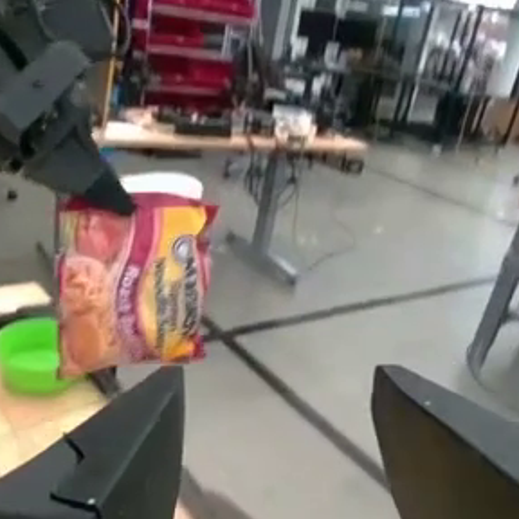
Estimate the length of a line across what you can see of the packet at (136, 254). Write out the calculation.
True size: about 11.8 cm
Edge pixels: (136, 193), (136, 363)
Size in pixels = 363 - 193 = 170 px
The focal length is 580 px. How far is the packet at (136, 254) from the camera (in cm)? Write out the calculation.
Depth = focal length * true size / size in pixels = 580 * 11.8 / 170 = 40.3 cm
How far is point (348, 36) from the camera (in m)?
5.372
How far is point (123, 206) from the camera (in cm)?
39.6
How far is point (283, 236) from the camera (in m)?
3.921
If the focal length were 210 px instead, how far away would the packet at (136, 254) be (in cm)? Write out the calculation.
Depth = focal length * true size / size in pixels = 210 * 11.8 / 170 = 14.6 cm
